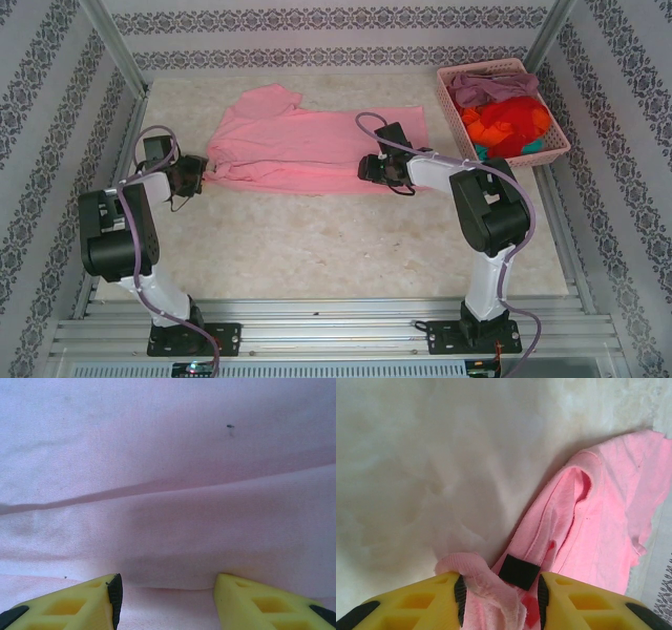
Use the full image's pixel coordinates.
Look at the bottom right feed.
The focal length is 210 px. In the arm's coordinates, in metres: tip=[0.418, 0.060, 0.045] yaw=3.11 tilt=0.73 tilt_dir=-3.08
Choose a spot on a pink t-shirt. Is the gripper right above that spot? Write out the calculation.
Pink t-shirt: at (609, 514)
Going straight down, the gripper lands at: (495, 575)
Gap right in the picture ≈ 0.170 m
Gap up in the picture ≈ -0.026 m, ignoring height (the point only appears above the landing spot because of the viewpoint)
Picture right, in the arm's axes = (cos(yaw), sin(yaw)) = (cos(3.11), sin(3.11)) = (-1.000, 0.032)
Picture up, in the arm's axes = (-sin(yaw), cos(yaw)) = (-0.032, -1.000)
Move = gap right × picture right + gap up × picture up = 0.170 × (-1.000, 0.032) + (-0.026) × (-0.032, -1.000) = (-0.169, 0.031) m
Goal = tip + move = (0.418, 0.060) + (-0.169, 0.031) = (0.249, 0.091) m
Length of the move = √((-0.169)² + 0.031²) = 0.172 m
Lined up (within 0.02 m)? 0.172 ≥ 0.02, so no
